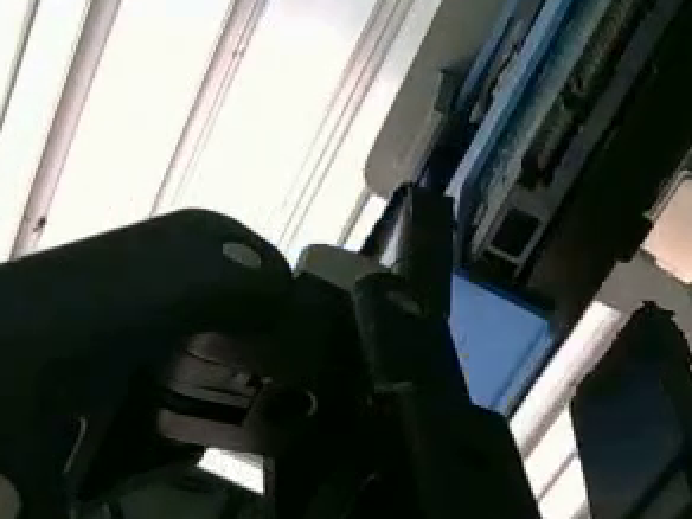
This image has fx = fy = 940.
Farther one, the point at 631,178 or the point at 131,470? -> the point at 631,178
Work out how far the point at 676,453 is from the camera's viewpoint. (Unit: cm) -> 11.7 cm
How far away from the viewer does the point at 17,335 sit? (Unit: cm) -> 8.6 cm
Straight-line distance, the point at 162,152 to the point at 143,470? (Unit: cm) -> 24.4 cm
Find the depth of the point at 162,152. (Unit: cm) -> 33.3 cm
The point at 143,470 or the point at 539,280: which one is nearer the camera? -> the point at 143,470
